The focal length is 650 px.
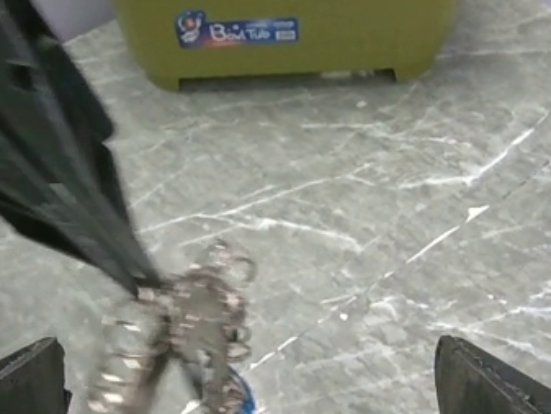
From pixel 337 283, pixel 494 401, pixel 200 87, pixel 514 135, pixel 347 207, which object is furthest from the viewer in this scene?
pixel 200 87

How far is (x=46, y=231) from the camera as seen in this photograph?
0.748 ft

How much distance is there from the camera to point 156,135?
684mm

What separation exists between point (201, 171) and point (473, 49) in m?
0.332

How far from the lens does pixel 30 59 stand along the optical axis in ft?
0.689

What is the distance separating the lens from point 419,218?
22.91 inches

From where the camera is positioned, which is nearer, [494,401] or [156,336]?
[494,401]

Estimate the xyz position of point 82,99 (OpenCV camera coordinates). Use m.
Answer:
(-0.076, -0.042, 0.256)

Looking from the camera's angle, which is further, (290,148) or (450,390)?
(290,148)

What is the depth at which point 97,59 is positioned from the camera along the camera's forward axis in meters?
0.778

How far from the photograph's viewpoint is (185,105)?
0.710 m

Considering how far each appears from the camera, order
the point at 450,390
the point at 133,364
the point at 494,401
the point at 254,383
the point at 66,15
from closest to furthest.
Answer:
the point at 494,401, the point at 450,390, the point at 133,364, the point at 254,383, the point at 66,15

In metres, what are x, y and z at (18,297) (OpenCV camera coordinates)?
(-0.228, 0.080, 0.563)

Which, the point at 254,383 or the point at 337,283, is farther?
the point at 337,283

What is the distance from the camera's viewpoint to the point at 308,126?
2.203 ft

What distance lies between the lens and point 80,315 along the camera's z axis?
0.545 meters

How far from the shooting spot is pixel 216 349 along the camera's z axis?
0.828 ft

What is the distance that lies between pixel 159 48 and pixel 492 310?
41.5 cm

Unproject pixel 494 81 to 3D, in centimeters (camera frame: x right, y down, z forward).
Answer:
(23.0, -13.1, 69.2)

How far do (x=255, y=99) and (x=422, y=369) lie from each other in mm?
353

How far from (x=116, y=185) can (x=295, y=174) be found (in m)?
0.383

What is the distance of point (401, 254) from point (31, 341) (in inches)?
12.77
